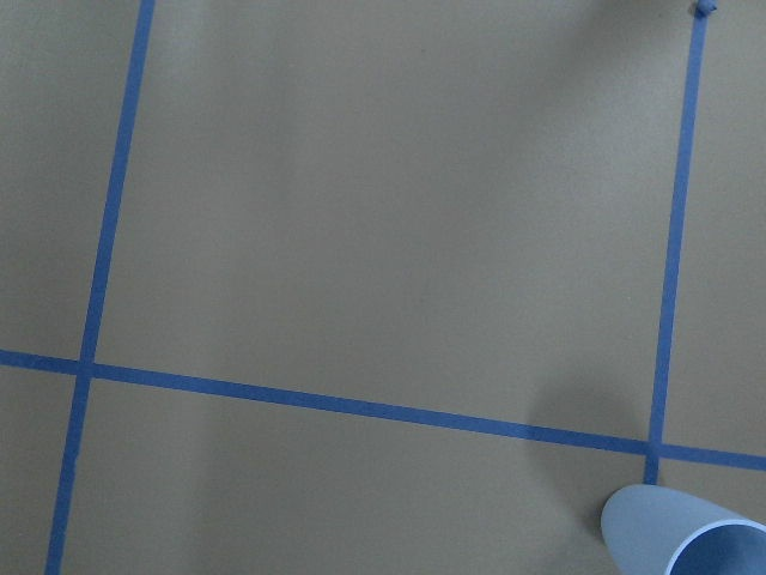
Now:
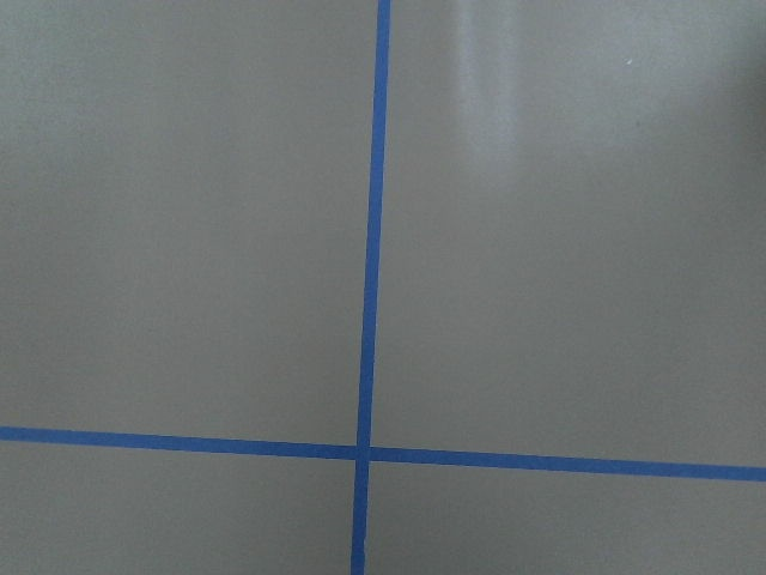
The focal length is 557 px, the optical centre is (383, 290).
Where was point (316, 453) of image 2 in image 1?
[34, 364]
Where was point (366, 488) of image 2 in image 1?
[85, 405]
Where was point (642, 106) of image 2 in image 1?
[429, 30]
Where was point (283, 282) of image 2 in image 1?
[18, 177]
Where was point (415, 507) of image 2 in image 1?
[135, 430]
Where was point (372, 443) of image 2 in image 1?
[95, 360]
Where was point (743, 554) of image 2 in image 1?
[474, 507]
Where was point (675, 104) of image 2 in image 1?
[465, 33]
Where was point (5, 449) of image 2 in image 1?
out of view
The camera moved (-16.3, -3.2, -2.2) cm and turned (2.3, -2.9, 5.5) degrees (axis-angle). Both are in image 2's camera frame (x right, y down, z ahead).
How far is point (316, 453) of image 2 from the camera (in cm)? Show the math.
Same point in image 1: (34, 364)
Lens distortion: small
With the camera's turn undone = (34, 364) rotated by (-2.3, 2.9, -5.5) degrees = (79, 415)
Disparity in x = 79 - 316 = -237 px
Pixels from centre = 79 - 383 = -304 px
Depth = (focal length * move right - pixels from centre * move ahead) / disparity = (557 * (-16.3) - (-304) * (-2.2)) / (-237) = (-9079.1 - 668.8) / (-237) = -9747.9 / (-237) = 41.1 cm
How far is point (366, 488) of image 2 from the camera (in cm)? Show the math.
Same point in image 1: (85, 405)
Lens distortion: small
With the camera's turn undone = (85, 405) rotated by (-2.3, 2.9, -5.5) degrees = (131, 452)
Disparity in x = 131 - 366 = -235 px
Pixels from centre = 131 - 383 = -252 px
Depth = (focal length * move right - pixels from centre * move ahead) / disparity = (557 * (-16.3) - (-252) * (-2.2)) / (-235) = (-9079.1 - 554.4) / (-235) = -9633.5 / (-235) = 41.0 cm
